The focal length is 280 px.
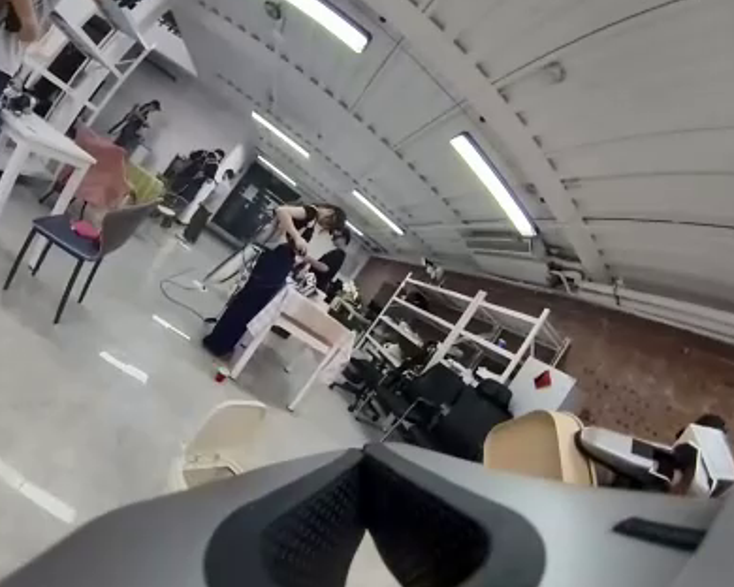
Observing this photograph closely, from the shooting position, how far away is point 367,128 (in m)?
3.413

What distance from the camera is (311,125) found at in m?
4.157

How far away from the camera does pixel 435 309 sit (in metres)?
4.835

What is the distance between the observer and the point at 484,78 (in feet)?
5.719

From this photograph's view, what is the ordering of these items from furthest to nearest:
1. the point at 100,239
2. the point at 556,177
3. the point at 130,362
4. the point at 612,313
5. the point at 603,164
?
1. the point at 612,313
2. the point at 556,177
3. the point at 603,164
4. the point at 130,362
5. the point at 100,239

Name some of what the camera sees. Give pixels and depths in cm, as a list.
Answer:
- bin (224, 441): 62.7 cm
- container (537, 448): 22.5 cm

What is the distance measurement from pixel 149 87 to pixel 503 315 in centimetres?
681.0

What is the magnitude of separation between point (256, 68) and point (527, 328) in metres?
4.872

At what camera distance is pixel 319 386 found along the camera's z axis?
2811 millimetres

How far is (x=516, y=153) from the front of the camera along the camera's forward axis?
6.677ft

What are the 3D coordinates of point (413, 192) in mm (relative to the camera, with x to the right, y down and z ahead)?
(730, -1589, 4351)

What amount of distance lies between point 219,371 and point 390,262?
4710 millimetres

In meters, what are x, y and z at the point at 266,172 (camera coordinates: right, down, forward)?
(-1.786, -2.206, 4.738)

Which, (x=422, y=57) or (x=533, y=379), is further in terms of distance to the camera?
(x=533, y=379)

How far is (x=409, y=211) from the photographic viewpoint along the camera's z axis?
203.17 inches

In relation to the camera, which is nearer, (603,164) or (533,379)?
(603,164)

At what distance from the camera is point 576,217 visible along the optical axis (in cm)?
231.7

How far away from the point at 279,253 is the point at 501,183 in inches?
74.31
